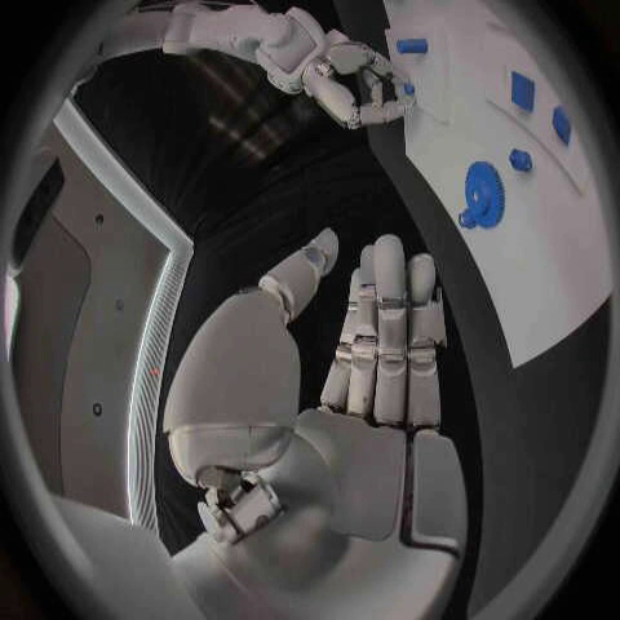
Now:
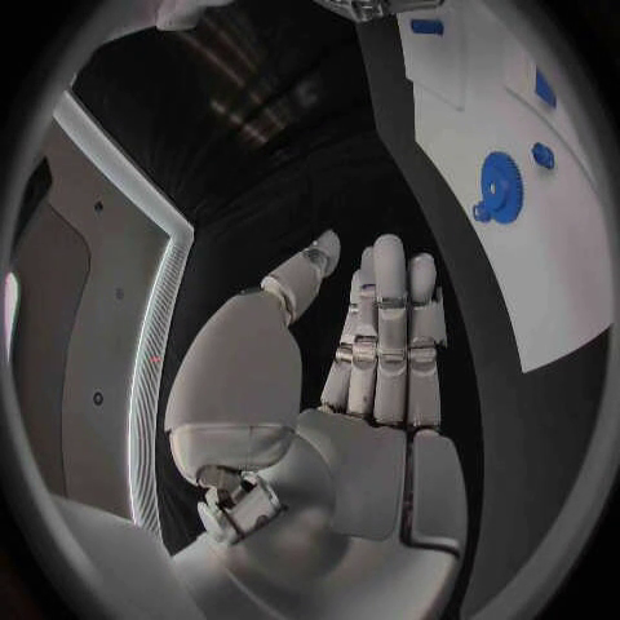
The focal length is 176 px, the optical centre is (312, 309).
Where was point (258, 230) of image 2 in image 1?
[257, 244]
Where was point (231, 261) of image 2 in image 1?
[231, 274]
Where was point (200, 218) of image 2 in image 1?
[200, 233]
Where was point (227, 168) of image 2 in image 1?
[226, 183]
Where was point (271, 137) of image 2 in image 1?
[269, 153]
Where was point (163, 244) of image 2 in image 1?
[163, 258]
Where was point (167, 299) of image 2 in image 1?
[167, 310]
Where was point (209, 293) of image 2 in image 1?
[209, 306]
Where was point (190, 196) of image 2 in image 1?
[190, 211]
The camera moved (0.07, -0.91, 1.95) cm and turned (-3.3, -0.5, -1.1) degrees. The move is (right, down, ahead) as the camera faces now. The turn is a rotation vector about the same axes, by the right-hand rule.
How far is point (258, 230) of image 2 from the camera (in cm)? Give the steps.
Same point in image 1: (257, 244)
Lens distortion: too large to triangulate
Estimated depth ≈ 105.0 cm
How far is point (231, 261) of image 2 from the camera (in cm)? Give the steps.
Same point in image 1: (231, 274)
Lens distortion: too large to triangulate
Estimated depth ≈ 108.0 cm
